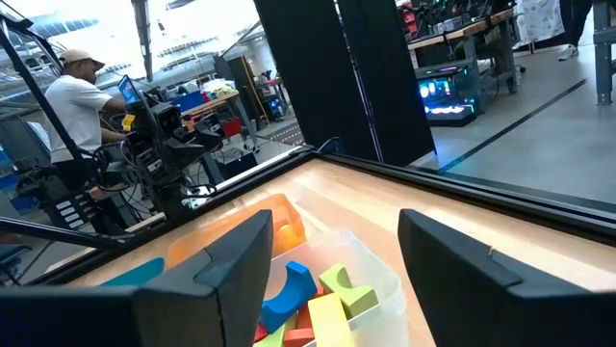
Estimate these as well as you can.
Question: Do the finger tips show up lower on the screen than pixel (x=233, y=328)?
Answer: No.

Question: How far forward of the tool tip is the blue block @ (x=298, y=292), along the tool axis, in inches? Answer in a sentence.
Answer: The blue block @ (x=298, y=292) lies ahead of the gripper tips, along the gripper axis, by 6.0 in.

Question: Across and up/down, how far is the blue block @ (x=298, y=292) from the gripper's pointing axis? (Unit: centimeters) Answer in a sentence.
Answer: The alignment correction needed for the blue block @ (x=298, y=292) in gripper coordinates is 2.2 cm to the left and 16.1 cm down.

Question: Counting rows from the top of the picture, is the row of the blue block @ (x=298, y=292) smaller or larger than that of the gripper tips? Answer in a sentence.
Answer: The row number is larger for the blue block @ (x=298, y=292).

